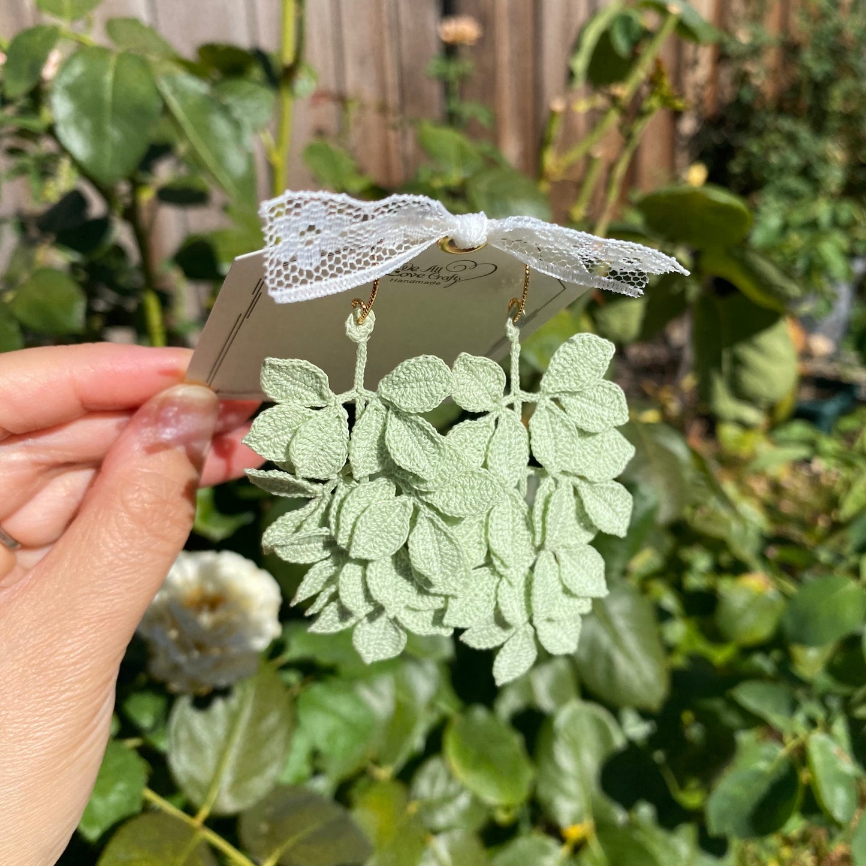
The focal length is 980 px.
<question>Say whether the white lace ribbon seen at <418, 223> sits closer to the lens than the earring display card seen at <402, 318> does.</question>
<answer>yes</answer>
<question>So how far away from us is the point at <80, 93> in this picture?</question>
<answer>around 31.9 cm</answer>
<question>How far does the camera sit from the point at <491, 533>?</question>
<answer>around 23.5 cm</answer>
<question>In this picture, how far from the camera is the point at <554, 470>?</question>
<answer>around 24.1 cm</answer>
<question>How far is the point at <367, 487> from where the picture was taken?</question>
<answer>around 22.9 cm</answer>
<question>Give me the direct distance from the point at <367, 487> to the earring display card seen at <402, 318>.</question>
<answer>around 5.2 cm</answer>
